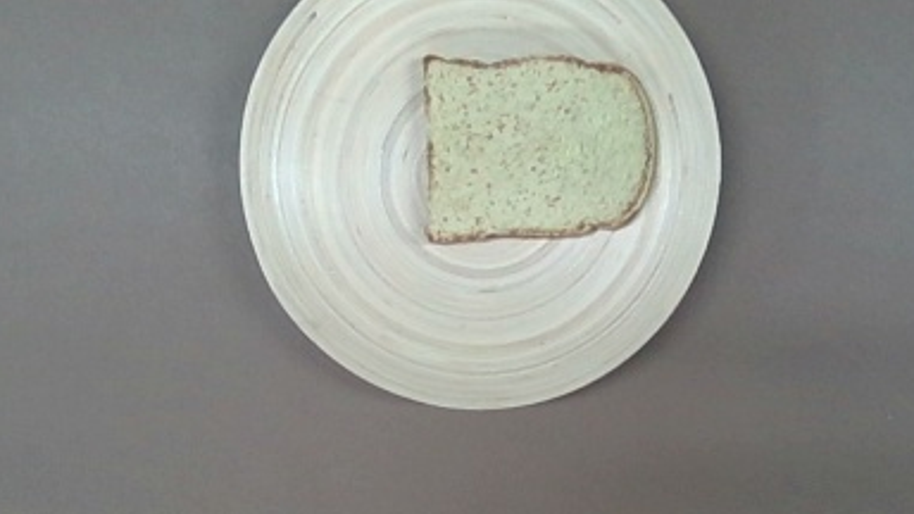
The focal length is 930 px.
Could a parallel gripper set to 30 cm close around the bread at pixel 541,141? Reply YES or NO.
YES
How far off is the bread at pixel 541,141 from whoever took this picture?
58 cm
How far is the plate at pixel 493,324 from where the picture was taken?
62 cm
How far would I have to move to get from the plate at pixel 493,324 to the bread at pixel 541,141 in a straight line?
12 cm
